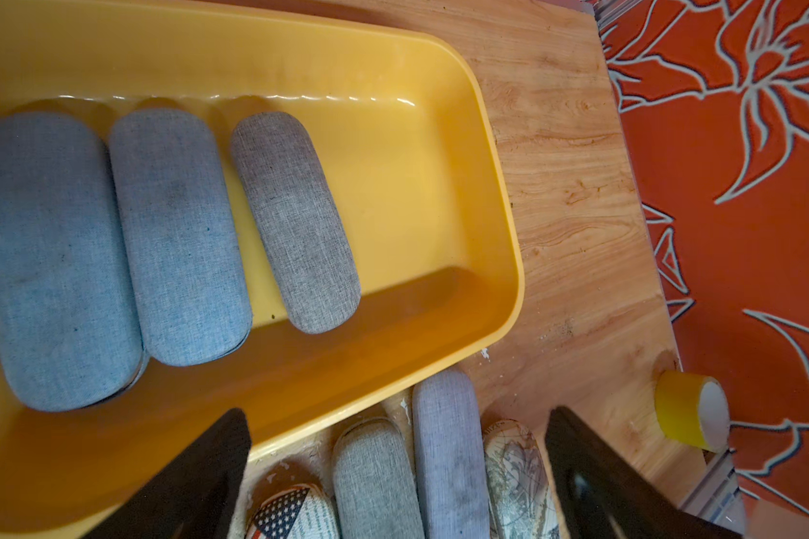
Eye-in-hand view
* **the yellow plastic tray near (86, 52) sideways correction:** Left: 18.2 cm.
* **Camera frame vertical offset sign from the tool axis for the yellow plastic tray:** Up.
